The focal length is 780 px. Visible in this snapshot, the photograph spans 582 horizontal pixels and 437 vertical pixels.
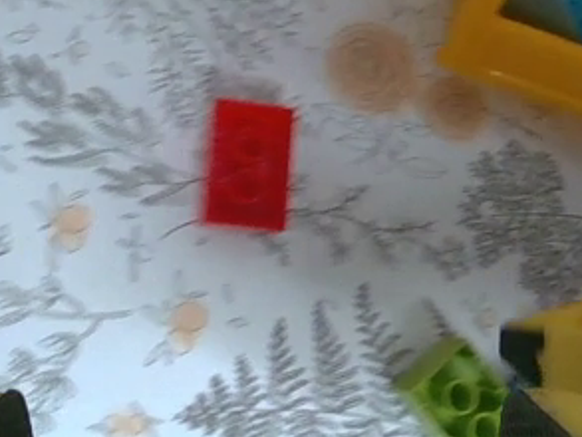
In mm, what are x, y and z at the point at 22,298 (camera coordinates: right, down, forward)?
(-100, 30, 286)

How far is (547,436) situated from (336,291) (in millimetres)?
234

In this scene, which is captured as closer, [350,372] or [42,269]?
[42,269]

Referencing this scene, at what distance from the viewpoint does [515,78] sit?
31.3cm

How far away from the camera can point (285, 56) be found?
1.055 feet

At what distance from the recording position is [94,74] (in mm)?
300

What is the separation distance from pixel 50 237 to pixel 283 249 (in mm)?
91

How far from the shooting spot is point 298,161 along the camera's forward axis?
319mm

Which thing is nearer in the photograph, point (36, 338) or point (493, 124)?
point (36, 338)

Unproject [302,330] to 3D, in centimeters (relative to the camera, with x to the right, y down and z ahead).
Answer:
(0.4, 4.4, 31.3)

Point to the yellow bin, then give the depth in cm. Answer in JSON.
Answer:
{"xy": [545, 64], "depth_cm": 30.9}

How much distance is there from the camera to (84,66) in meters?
0.30

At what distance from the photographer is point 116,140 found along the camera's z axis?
300 millimetres

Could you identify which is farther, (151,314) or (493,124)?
(493,124)

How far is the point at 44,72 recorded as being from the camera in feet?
0.97

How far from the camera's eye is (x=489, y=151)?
34.2 centimetres

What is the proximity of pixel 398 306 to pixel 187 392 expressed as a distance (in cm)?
9.2

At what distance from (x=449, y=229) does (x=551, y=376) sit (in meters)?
0.10
